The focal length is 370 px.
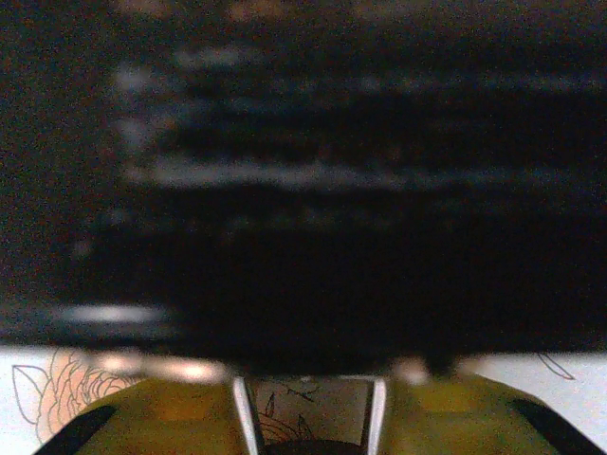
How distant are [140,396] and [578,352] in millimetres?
104

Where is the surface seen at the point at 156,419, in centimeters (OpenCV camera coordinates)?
(-2.5, 3.2, 6.1)

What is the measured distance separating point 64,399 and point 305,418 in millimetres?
64

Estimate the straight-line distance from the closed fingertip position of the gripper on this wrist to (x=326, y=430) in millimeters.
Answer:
18

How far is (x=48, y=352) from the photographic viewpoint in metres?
0.098

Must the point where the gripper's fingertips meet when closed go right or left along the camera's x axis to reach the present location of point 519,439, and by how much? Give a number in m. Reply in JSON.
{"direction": "right", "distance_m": 0.029}

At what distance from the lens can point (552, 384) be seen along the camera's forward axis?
9.3cm

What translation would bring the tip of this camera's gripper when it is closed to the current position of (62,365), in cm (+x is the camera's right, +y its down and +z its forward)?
(-6.7, 0.2, 0.4)

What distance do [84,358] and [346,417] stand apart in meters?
0.070

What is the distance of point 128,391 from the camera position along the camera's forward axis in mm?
70

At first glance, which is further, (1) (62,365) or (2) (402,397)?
(1) (62,365)

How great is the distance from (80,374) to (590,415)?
0.132 meters

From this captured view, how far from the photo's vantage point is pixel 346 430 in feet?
0.308

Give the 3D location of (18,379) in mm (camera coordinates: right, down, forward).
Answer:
(-77, 40, 97)

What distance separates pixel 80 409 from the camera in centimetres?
9.6

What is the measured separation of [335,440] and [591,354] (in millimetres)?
69

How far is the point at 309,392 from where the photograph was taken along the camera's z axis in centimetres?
9.5

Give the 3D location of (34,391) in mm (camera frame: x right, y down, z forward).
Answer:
(-72, 43, 97)

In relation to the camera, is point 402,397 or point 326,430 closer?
point 402,397

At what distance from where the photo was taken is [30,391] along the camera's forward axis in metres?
0.097

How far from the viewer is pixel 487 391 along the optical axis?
6.6cm

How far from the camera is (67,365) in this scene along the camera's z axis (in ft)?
0.320

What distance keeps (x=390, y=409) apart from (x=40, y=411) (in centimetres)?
9.2
